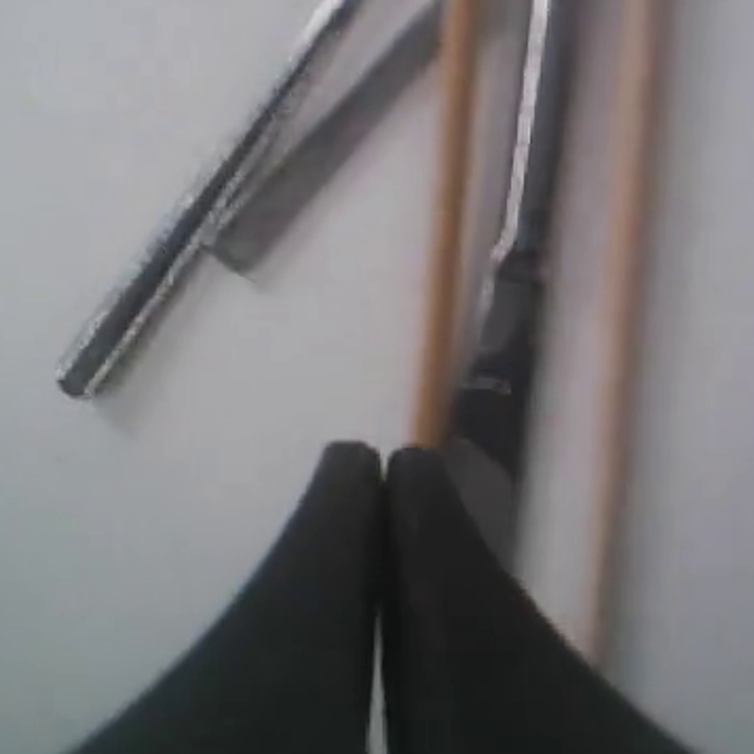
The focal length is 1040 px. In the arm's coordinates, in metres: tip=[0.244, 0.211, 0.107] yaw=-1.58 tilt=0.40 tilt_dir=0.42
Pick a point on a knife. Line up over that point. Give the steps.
Knife: pixel (533, 159)
Going straight down, the gripper lands at: (462, 454)
Offset right in the picture: about 0.013 m
Offset up in the picture: about 0.063 m
Picture right, in the arm's axes = (cos(yaw), sin(yaw)) = (cos(-1.58), sin(-1.58)) = (-0.009, -1.000)
Picture up, in the arm's axes = (-sin(yaw), cos(yaw)) = (1.000, -0.009)
Move = offset right * picture right + offset up * picture up = 0.013 * (-0.009, -1.000) + 0.063 * (1.000, -0.009) = (0.063, -0.014) m
Target = tip + move = (0.244, 0.211) + (0.063, -0.014) = (0.307, 0.197) m
Distance to move = sqrt(0.063^2 + (-0.014)^2) = 0.065 m
Lined up before moving (within 0.02 m)? 0.065 >= 0.02, so no
